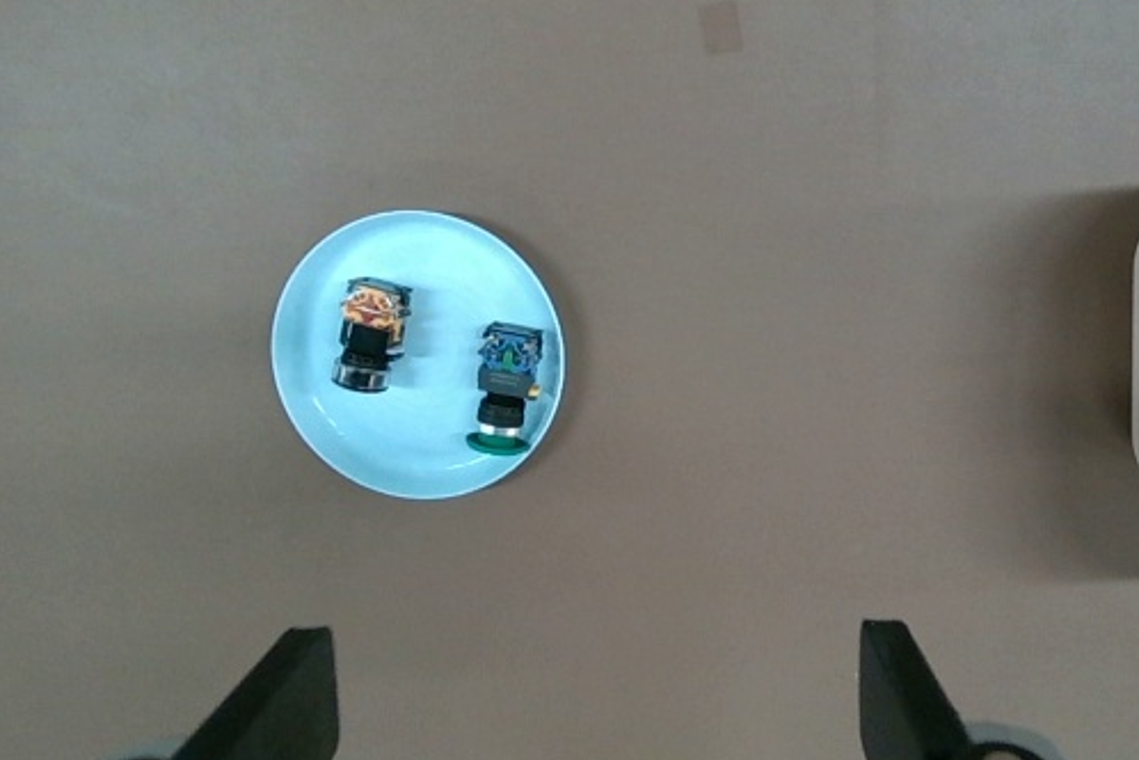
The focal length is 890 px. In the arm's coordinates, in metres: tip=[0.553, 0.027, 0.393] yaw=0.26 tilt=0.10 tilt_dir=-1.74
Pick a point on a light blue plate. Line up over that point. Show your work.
Light blue plate: pixel (394, 442)
Spot straight below the gripper: (669, 291)
Offset right in the image ≈ -0.179 m
Offset up in the image ≈ -0.096 m
Image right, in the arm's axes = (cos(yaw), sin(yaw)) = (cos(0.26), sin(0.26)) = (0.966, 0.257)
Image up, in the arm's axes = (-sin(yaw), cos(yaw)) = (-0.257, 0.966)
Move = offset right × image right + offset up × image up = -0.179 × (0.966, 0.257) + (-0.096) × (-0.257, 0.966) = (-0.148, -0.139) m
Goal = tip + move = (0.553, 0.027) + (-0.148, -0.139) = (0.405, -0.112) m
Length of the move = √((-0.148)² + (-0.139)²) = 0.203 m
Lined up to begin with (within 0.02 m)? 0.203 ≥ 0.02, so no
